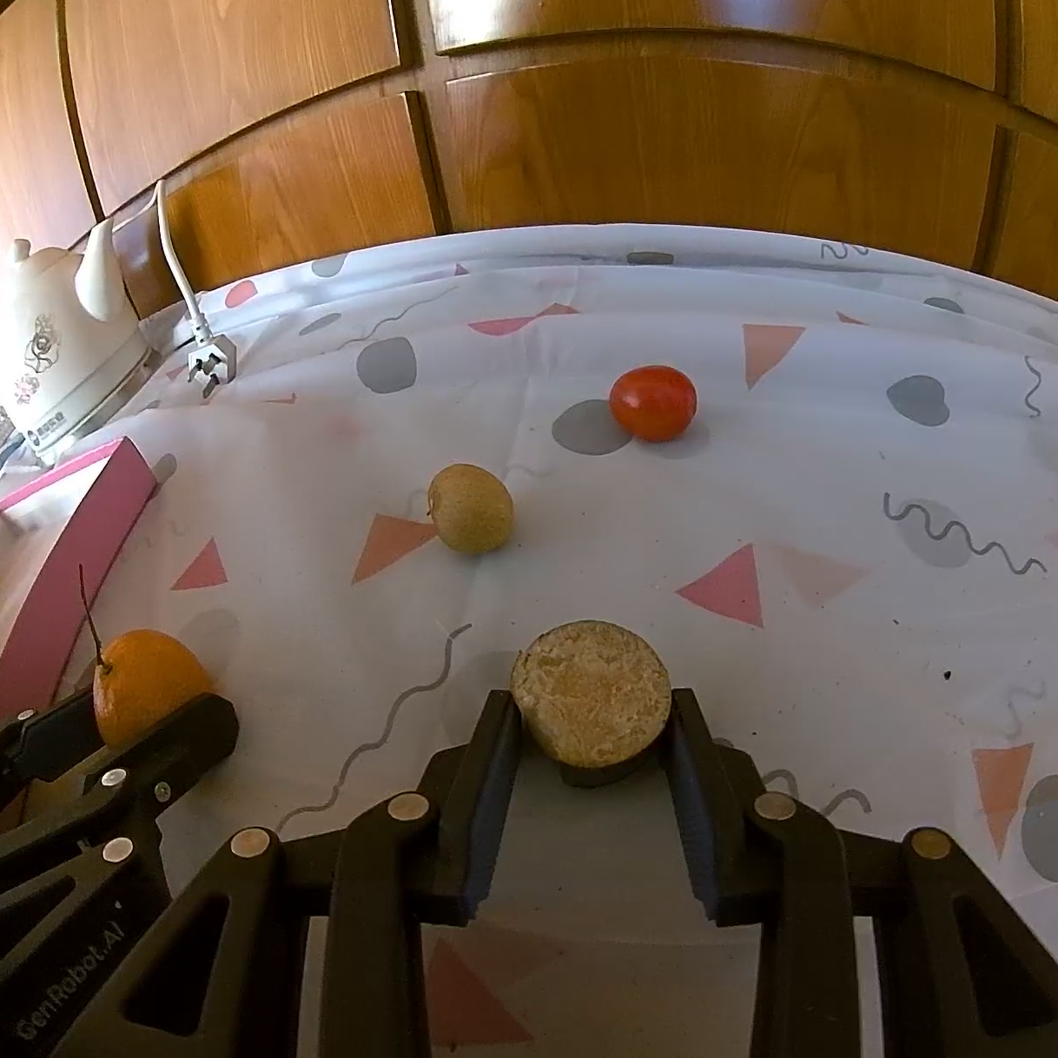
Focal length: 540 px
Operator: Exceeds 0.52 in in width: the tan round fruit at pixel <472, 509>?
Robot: Yes.
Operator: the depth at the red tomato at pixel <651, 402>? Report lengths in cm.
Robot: Around 17.7 cm.
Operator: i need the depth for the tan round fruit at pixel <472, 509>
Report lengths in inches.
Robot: Around 5.8 in.
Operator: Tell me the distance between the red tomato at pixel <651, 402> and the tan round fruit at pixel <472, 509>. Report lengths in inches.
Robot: Around 2.9 in.
